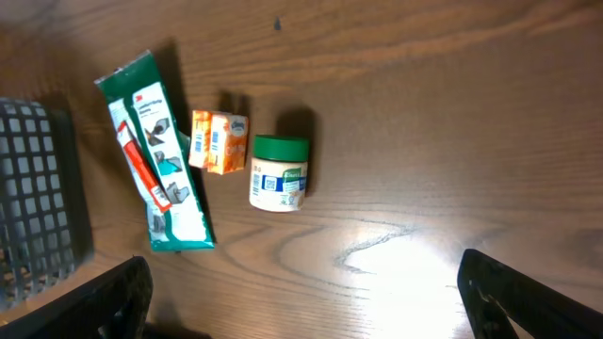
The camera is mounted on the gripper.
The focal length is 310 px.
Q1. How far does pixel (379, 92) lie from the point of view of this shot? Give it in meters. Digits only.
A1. 0.34

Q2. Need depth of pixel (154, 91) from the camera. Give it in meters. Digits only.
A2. 0.44

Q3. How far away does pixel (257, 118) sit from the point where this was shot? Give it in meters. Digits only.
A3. 0.41

